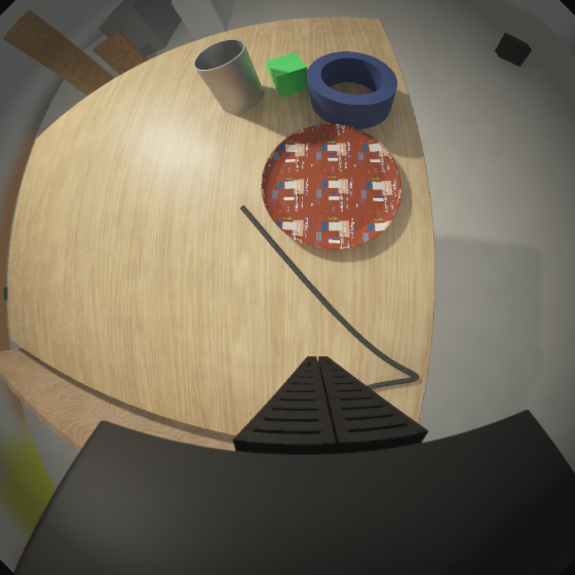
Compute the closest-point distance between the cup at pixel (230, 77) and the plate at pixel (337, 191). Roughly 86 mm.
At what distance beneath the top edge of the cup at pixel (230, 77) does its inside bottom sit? Roughly 90 mm.
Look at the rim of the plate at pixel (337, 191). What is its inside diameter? Roughly 157 mm.
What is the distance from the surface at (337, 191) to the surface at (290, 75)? Roughly 172 mm.
